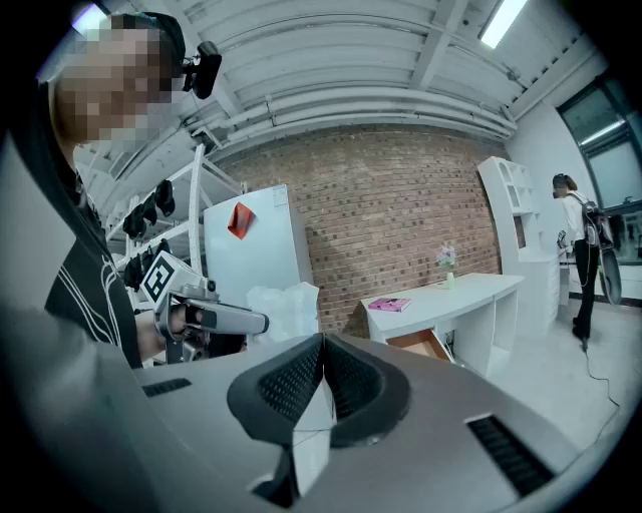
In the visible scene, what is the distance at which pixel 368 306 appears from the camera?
3.444ft

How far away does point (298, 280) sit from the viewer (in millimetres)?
743

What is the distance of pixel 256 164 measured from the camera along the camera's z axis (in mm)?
1520

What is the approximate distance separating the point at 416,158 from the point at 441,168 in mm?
345

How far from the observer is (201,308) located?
0.498 ft

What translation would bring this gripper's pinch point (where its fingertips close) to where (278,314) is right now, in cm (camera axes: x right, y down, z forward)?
(-4.5, 1.7, 6.9)

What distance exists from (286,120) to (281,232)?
139.8cm

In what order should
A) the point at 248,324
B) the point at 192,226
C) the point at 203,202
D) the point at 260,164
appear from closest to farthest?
1. the point at 248,324
2. the point at 192,226
3. the point at 203,202
4. the point at 260,164

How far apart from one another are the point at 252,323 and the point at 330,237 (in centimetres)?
128.2

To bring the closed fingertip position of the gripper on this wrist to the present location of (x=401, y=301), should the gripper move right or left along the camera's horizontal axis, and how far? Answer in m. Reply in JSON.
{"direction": "right", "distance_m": 0.568}

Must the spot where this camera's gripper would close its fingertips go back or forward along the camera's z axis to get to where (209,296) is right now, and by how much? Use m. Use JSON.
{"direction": "forward", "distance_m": 0.096}

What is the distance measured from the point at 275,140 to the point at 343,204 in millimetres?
1191

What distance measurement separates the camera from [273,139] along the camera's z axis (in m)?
1.528

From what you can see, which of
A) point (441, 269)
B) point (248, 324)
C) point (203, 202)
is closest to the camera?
point (248, 324)

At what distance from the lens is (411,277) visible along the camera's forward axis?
52.57 inches

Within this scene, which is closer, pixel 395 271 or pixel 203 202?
pixel 203 202

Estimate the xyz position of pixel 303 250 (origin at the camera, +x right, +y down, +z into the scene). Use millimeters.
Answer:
(-120, -41, 1032)

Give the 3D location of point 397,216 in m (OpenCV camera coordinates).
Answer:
(0.755, -0.395, 1.369)

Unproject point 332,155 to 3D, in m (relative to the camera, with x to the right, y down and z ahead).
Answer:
(0.125, -1.094, 1.452)

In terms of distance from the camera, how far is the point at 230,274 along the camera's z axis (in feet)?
2.516

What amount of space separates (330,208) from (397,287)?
0.993m

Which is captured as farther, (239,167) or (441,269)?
(239,167)

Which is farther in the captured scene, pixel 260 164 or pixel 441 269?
pixel 260 164

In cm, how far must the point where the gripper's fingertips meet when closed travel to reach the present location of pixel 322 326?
142.0

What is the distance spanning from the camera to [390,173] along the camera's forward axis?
1.395 metres

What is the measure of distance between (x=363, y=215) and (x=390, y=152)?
85.9 cm

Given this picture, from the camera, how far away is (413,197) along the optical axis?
1.366 meters
